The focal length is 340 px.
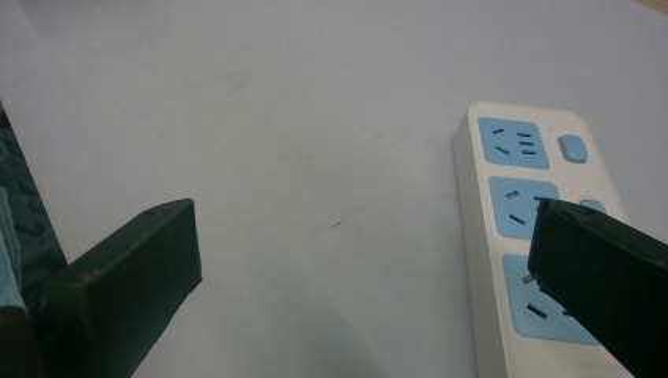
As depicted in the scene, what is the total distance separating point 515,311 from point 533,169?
78 mm

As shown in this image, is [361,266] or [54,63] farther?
[54,63]

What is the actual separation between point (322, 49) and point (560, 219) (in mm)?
236

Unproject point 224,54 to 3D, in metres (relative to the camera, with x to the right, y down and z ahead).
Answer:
(-0.085, -0.105, 0.267)

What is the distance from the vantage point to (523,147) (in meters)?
0.19

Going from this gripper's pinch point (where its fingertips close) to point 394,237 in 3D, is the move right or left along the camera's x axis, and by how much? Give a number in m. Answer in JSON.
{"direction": "right", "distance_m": 0.025}

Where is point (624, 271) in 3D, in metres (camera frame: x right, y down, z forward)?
(0.058, 0.017, 0.068)

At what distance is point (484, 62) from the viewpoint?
27.5cm

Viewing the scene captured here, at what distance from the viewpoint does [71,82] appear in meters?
0.24

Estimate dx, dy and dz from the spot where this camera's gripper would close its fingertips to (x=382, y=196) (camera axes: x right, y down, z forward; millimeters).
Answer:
(20, -2, 89)

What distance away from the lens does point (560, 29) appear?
1.003 feet

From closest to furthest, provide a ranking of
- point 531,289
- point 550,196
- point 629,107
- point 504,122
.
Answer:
point 531,289 → point 550,196 → point 504,122 → point 629,107

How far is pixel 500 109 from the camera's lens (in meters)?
0.20

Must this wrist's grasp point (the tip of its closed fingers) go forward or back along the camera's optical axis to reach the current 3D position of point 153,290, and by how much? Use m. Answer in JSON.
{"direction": "back", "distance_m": 0.041}

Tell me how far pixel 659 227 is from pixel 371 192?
16.7 centimetres

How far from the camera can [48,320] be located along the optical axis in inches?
2.13

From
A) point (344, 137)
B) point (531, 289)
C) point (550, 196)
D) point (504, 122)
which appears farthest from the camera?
point (344, 137)

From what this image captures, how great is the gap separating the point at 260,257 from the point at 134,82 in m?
0.17

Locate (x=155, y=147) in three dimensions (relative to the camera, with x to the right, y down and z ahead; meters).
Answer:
(-0.112, -0.026, 0.214)

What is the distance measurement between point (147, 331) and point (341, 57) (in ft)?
0.80

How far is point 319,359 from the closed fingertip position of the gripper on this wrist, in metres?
0.08

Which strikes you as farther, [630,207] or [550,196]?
[630,207]

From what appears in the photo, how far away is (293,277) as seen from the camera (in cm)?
17.2

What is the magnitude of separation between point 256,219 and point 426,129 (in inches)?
4.99

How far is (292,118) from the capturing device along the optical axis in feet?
0.76

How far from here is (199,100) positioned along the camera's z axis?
238 millimetres

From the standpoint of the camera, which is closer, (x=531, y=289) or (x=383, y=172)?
(x=531, y=289)
